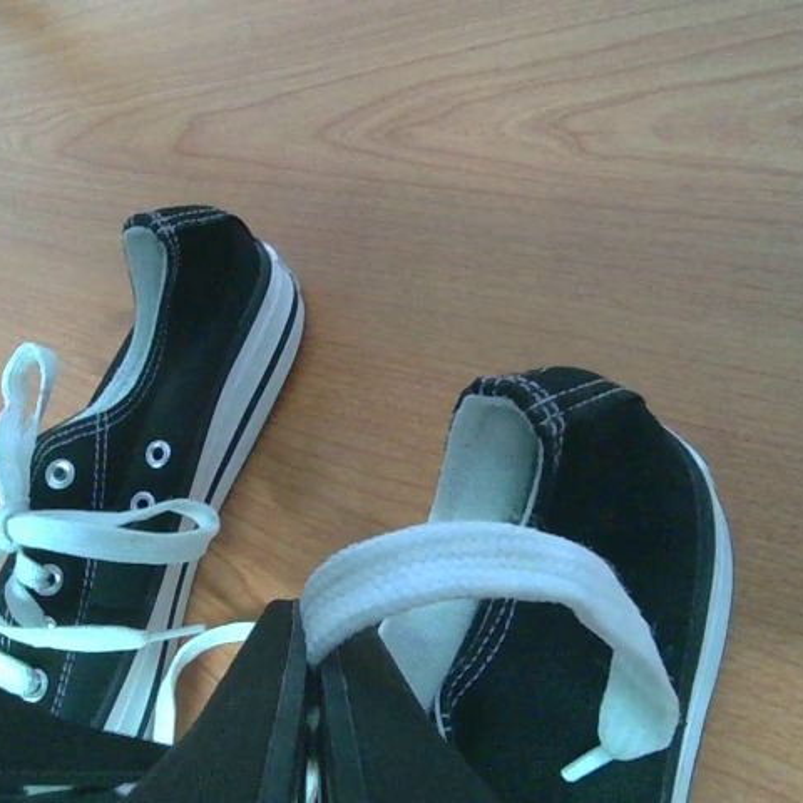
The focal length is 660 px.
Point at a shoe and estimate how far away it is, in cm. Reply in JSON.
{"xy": [106, 522], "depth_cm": 19.3}
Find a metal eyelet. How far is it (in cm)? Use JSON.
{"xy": [61, 469], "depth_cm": 21.9}
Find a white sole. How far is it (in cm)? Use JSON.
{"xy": [261, 363], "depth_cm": 22.8}
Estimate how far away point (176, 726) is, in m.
0.218
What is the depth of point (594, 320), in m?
0.191
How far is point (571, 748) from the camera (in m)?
0.137
